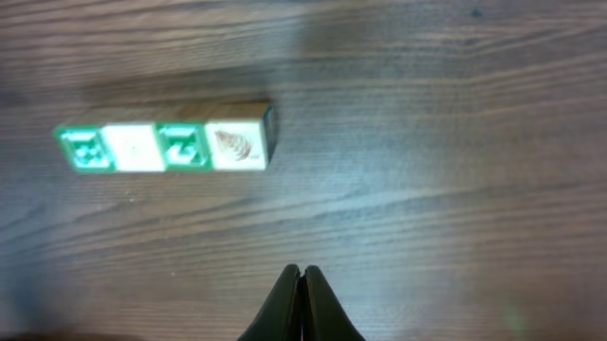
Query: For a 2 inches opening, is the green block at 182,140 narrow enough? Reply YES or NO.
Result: YES
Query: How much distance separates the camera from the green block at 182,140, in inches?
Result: 6.5
